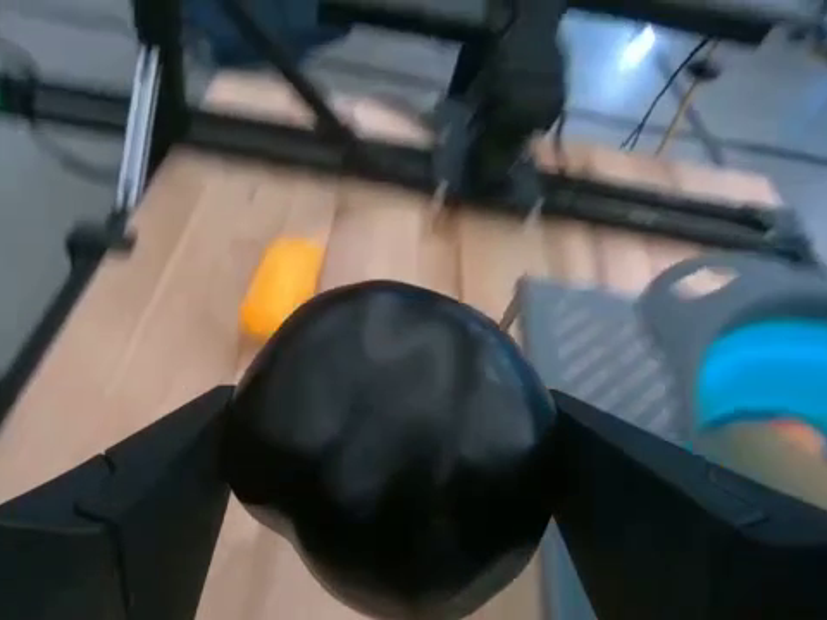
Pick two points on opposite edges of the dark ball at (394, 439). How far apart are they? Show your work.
True span ≈ 5.3 cm
Edges: (283, 326), (521, 568)
Span in pixels = sqrt((521 - 283)^2 + (568 - 326)^2) = 339 px
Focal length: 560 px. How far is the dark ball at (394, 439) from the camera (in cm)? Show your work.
Distance = focal length * true span / span in pixels = 560 * 5.3 / 339 = 8.8 cm
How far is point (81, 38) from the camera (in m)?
2.395
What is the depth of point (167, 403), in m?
0.415
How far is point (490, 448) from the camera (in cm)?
7.9
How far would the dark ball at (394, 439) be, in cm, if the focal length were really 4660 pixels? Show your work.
Distance = focal length * true span / span in pixels = 4660 * 5.3 / 339 = 72.9 cm
